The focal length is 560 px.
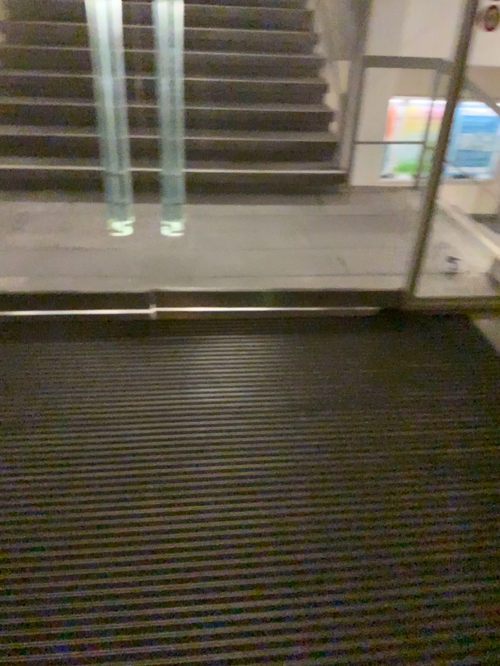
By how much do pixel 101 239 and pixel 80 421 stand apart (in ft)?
5.47

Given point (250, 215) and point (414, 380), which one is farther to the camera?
point (250, 215)

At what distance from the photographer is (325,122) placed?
4.66 m

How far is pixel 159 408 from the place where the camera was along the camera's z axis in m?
2.09

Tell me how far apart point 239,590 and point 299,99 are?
4.18 metres

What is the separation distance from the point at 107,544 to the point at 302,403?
2.93 ft

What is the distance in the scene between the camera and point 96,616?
1.40 metres

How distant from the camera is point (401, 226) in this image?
377 centimetres

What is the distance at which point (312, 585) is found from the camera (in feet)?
4.91

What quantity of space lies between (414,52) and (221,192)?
1725mm

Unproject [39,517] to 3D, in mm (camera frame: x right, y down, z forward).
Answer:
(-619, 566, 1645)

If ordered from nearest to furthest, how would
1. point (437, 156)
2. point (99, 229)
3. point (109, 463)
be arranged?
point (109, 463)
point (437, 156)
point (99, 229)

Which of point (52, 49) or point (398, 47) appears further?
point (52, 49)

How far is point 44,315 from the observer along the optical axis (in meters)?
2.53

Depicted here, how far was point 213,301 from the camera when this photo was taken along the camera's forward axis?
8.97 ft

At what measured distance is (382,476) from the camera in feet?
6.05

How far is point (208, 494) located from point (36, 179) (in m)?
3.13

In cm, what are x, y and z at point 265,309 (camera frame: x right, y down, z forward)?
(8, -8, 272)

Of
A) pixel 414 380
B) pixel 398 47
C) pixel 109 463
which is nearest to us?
pixel 109 463

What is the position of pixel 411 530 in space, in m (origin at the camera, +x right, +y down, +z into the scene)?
(0.48, 0.61, 1.66)

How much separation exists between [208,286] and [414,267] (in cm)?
102

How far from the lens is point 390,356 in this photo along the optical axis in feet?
8.02

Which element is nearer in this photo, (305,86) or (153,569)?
(153,569)
